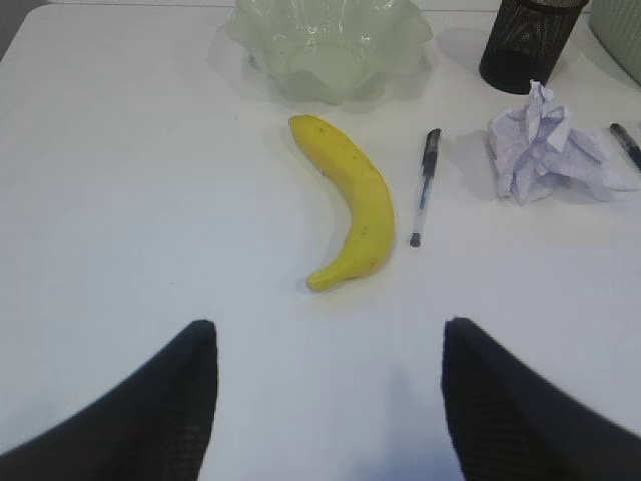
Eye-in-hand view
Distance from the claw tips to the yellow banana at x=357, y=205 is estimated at 0.29 metres.
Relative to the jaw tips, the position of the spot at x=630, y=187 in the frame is higher.
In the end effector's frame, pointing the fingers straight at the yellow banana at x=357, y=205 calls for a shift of 0.03 metres right and 0.06 metres down.
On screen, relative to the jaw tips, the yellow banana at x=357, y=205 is higher.
